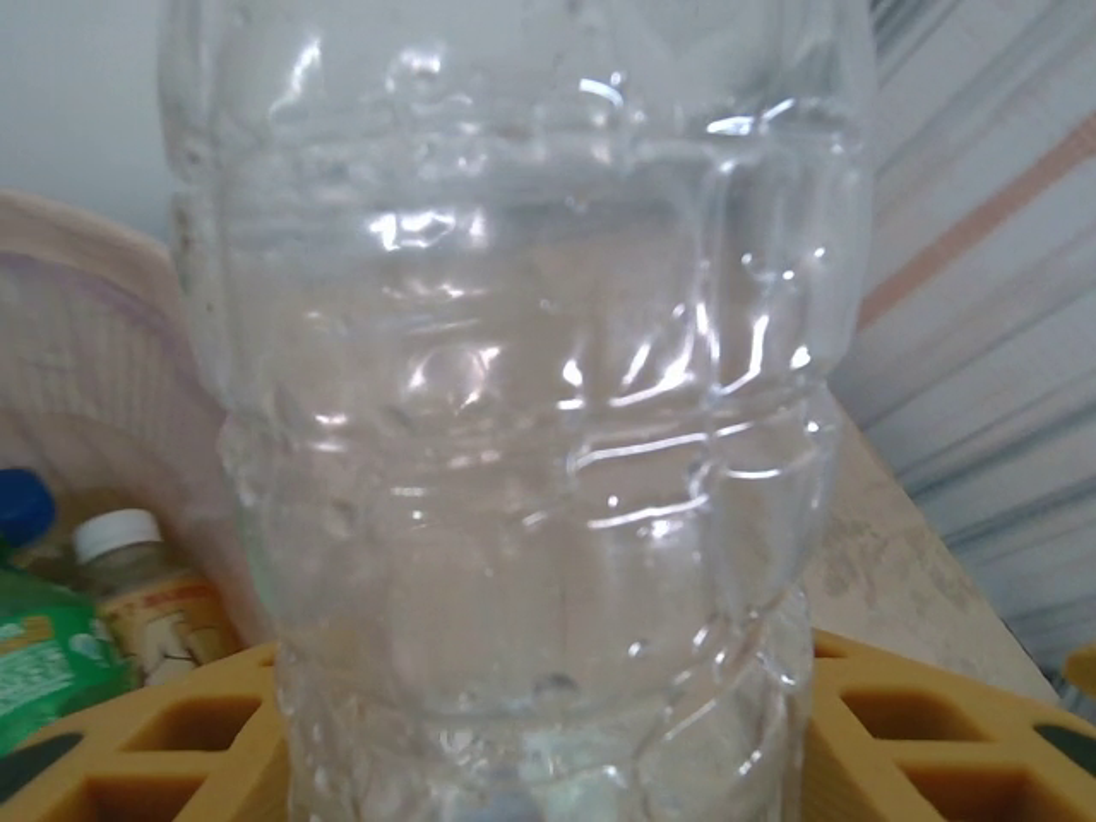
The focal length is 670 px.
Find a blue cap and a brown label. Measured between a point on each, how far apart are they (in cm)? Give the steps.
Blue cap: at (28, 512), depth ≈ 26.5 cm
Brown label: at (168, 624), depth ≈ 25.5 cm
Gap across the image ≈ 7.5 cm
Depth gap = 26.5 - 25.5 = 1.0 cm
Distance = √(gap across the image² + depth gap²) = √(7.5² + 1.0²) = 7.6 cm
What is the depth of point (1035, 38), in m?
0.650
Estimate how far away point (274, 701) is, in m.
0.070
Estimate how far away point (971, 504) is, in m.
0.806
